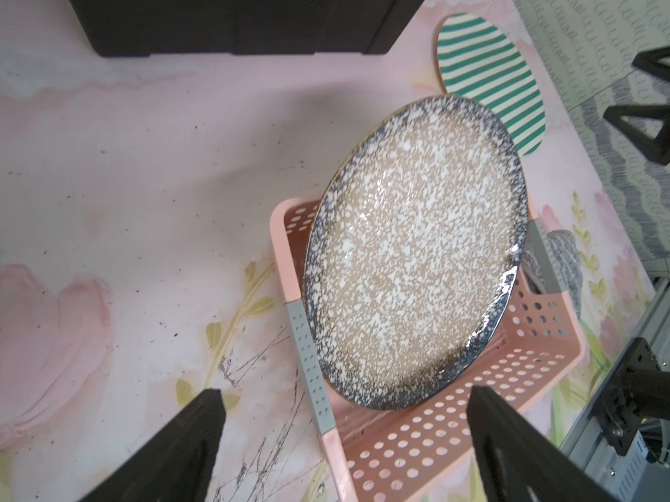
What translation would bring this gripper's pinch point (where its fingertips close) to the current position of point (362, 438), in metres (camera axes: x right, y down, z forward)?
(0.022, 0.111, 0.164)

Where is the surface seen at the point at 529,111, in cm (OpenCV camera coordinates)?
(34.1, -22.9, 47.7)

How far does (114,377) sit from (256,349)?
0.324 ft

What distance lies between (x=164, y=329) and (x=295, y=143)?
0.670 feet

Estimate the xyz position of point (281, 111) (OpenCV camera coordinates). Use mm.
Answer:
(-57, -141, 305)

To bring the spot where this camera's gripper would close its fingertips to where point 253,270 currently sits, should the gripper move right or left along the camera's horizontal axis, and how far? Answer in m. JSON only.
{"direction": "left", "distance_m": 0.078}

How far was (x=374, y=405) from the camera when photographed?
0.256 metres

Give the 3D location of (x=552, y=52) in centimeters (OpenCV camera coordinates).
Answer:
(48.1, -41.1, 59.4)

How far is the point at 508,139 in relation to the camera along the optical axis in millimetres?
261

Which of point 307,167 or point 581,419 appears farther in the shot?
point 581,419

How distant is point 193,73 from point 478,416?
33.9 centimetres

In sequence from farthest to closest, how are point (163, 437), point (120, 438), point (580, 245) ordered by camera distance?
1. point (580, 245)
2. point (120, 438)
3. point (163, 437)

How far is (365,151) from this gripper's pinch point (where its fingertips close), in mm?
153

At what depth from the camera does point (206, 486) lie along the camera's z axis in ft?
0.290

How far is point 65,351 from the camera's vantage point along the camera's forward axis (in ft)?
0.677

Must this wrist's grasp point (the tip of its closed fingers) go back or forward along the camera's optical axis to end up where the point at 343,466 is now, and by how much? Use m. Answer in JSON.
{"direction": "forward", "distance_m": 0.080}

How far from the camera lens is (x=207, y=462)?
3.50 inches

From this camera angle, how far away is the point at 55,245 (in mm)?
216

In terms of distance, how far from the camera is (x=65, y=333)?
8.20 inches

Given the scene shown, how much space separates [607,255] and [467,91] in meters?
0.382

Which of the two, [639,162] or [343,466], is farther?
[639,162]

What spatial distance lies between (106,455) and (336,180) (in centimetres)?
23.6

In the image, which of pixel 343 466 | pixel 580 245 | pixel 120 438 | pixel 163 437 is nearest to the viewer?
pixel 163 437

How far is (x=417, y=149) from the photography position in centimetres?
23.0

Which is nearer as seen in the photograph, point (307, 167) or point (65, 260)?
point (65, 260)

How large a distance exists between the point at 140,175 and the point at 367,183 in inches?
7.57

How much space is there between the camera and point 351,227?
21.6 cm
